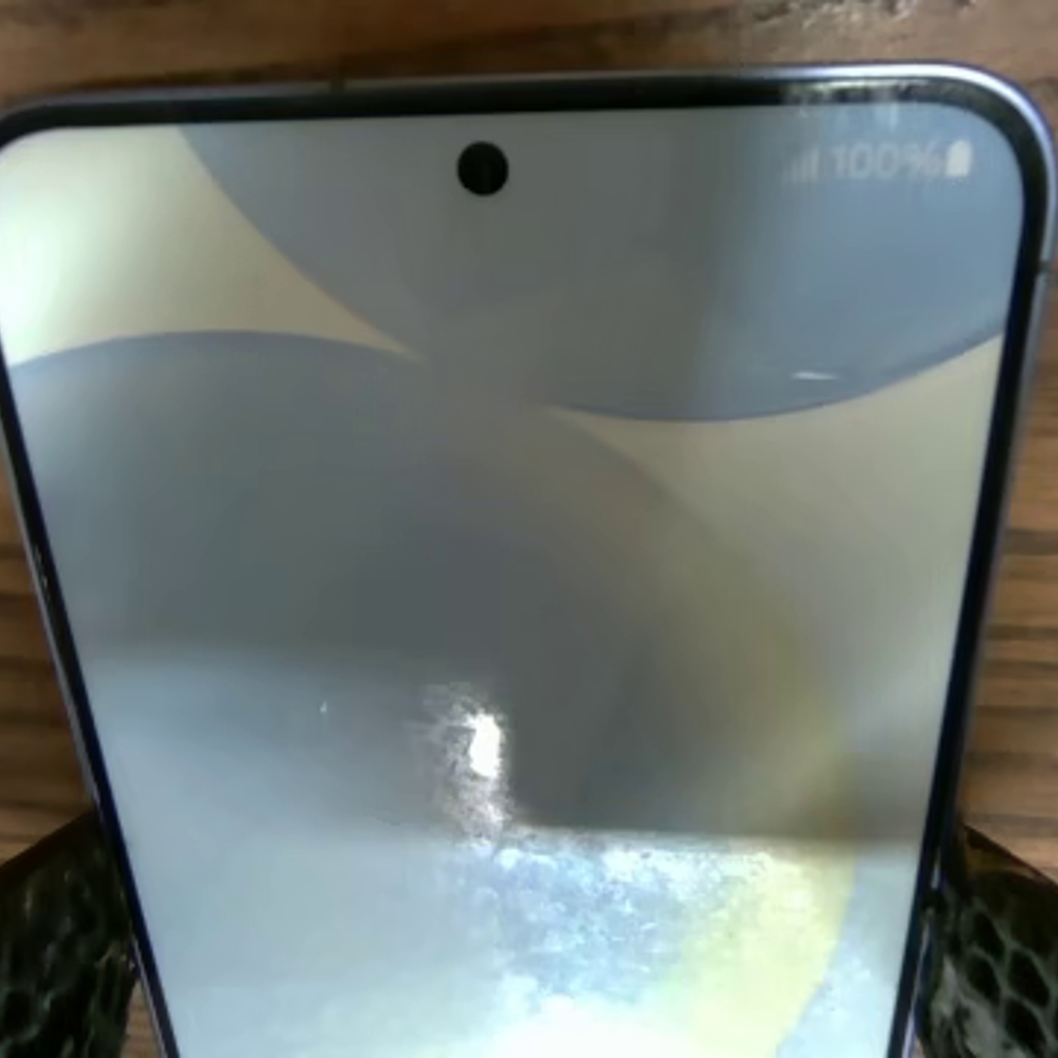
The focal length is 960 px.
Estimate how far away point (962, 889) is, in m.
0.09
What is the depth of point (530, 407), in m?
0.07
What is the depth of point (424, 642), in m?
0.08
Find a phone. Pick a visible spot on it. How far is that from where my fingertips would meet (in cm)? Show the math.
Where the fingertips would meet: at (533, 870), depth ≈ 9.5 cm
Phone: at (504, 371), depth ≈ 6.9 cm
Ahead = object depth - fingertip depth = 6.9 - 9.5 = -2.6 cm
Right of the fingertips ≈ -0.2 cm
Down from the fingertips ≈ -4.5 cm
Straight-line distance = sqrt(ahead^2 + right^2 + down^2) = sqrt((-2.6)^2 + (-0.2)^2 + (-4.5)^2) = 5.2 cm
